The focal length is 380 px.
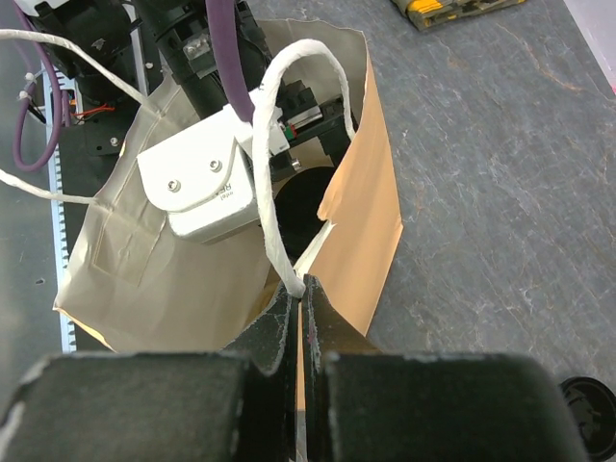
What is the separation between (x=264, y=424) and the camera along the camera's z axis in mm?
49

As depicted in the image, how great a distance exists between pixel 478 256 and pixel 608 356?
206 mm

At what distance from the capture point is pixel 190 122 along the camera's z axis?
9.95 inches

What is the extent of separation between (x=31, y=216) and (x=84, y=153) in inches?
3.80

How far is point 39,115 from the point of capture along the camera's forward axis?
0.480 metres

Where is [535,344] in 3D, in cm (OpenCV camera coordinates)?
(29.1, 14.2, 47.3)

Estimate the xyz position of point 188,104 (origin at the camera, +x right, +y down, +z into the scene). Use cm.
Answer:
(-7.9, -8.5, 24.9)

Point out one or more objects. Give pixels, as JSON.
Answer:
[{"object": "white handle", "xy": [265, 164]}]

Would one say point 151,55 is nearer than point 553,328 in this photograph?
No

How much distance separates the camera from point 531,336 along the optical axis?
47.5 centimetres

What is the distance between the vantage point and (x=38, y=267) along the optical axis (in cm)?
42.5

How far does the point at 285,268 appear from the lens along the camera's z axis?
0.387 ft

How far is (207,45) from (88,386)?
19.7 centimetres

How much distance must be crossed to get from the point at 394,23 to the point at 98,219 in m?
0.571

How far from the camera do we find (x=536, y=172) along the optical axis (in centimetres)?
55.0

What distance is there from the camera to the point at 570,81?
0.612 m

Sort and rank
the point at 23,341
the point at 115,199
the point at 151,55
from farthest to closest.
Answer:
the point at 151,55 → the point at 23,341 → the point at 115,199

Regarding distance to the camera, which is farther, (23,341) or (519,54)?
(519,54)
